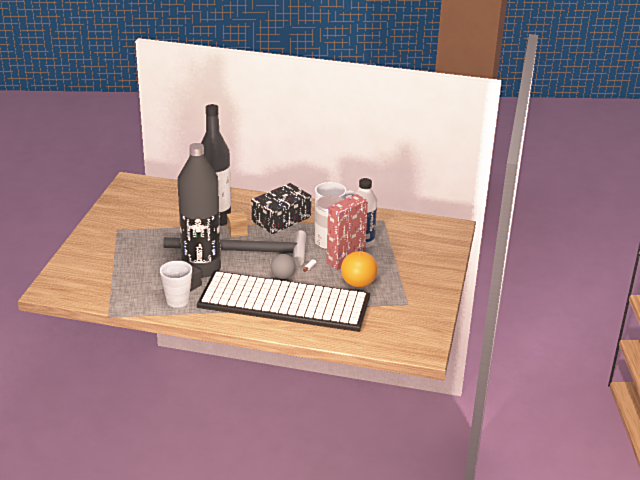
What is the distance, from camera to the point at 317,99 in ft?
9.220

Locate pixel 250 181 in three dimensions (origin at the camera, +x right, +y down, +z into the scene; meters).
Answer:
(-0.192, -0.162, 2.991)

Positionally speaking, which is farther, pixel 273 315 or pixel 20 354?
pixel 20 354

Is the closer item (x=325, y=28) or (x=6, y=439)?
(x=6, y=439)

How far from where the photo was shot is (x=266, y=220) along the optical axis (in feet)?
8.486

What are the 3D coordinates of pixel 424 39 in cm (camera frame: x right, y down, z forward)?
(46.5, -89.1, 481.1)

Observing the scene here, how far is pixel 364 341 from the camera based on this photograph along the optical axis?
2.257 metres

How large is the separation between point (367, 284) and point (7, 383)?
1.370m

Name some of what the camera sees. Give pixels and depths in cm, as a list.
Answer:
- cube [237,224]: 256.1 cm
- keyboard [285,301]: 233.7 cm

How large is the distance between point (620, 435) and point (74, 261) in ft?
5.371

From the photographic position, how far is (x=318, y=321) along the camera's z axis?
2.287 meters

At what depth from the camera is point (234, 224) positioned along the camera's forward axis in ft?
8.394

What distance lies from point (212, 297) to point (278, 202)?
0.352 m

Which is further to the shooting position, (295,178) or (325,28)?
(325,28)

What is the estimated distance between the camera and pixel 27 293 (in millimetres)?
2370

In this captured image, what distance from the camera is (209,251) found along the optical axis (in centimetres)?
240.2

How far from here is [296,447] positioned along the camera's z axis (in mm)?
3031

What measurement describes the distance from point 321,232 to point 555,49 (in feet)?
8.831
